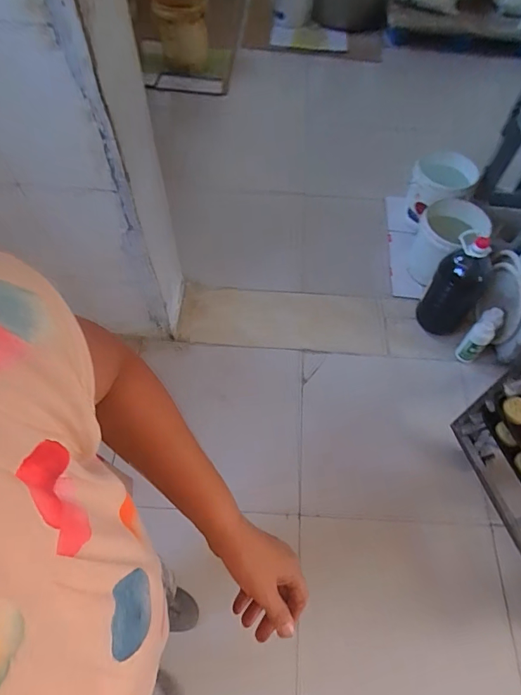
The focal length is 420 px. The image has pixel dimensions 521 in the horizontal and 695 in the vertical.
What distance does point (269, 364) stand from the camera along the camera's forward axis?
1.593 metres

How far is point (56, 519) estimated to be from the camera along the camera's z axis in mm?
206

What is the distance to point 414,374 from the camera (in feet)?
5.050

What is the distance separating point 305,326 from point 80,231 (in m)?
0.936

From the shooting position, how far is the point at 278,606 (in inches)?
15.60

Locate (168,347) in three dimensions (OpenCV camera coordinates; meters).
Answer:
(-0.335, 0.001, 1.569)

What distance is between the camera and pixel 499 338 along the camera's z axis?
1.541 metres

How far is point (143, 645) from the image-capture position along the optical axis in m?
0.260

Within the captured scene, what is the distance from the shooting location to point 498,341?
5.076 feet

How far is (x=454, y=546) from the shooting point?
1234 mm

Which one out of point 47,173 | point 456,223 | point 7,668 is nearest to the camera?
point 7,668

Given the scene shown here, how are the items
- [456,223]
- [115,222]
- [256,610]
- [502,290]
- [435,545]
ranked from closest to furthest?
[256,610], [115,222], [435,545], [502,290], [456,223]

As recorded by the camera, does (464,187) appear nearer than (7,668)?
No

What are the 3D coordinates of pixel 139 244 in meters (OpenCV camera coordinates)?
(-0.328, -0.279, 1.184)

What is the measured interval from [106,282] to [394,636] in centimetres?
136.0

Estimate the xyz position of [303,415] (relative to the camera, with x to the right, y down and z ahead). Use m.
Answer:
(0.164, 0.260, 1.586)

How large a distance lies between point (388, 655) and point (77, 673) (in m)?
1.293

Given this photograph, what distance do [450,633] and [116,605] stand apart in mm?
1297

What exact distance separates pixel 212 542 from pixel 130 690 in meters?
0.154

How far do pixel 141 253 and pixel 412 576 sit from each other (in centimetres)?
124.5

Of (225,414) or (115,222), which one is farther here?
(225,414)

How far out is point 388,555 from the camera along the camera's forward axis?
1.276 metres

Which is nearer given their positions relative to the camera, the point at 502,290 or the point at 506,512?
the point at 506,512
